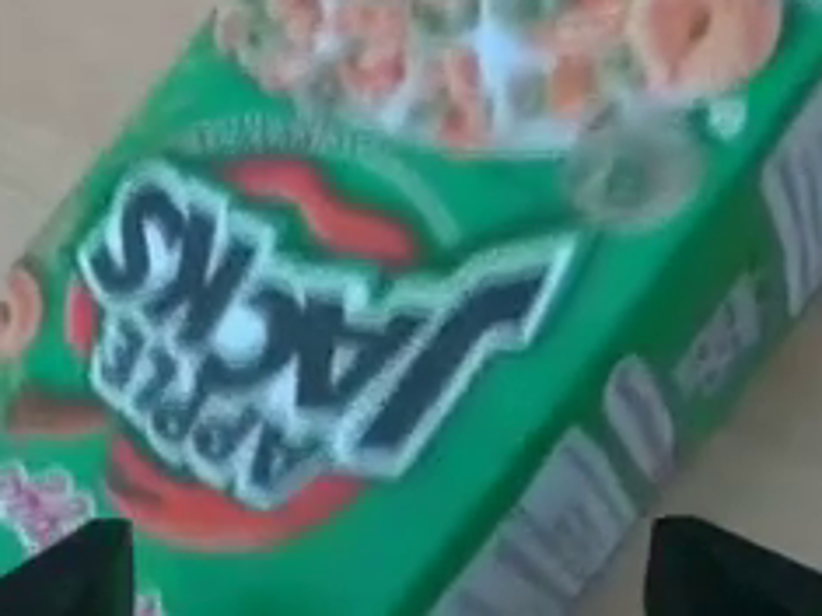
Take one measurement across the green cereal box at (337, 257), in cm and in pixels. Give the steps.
Physical size ≈ 7.8 cm
Endpoints: (145, 108), (651, 501)
Size in pixels = √((651 − 145)² + (501 − 108)²) = 641 px
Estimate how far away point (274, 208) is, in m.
0.129
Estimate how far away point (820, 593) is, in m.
0.085
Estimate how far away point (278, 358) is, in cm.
12.2
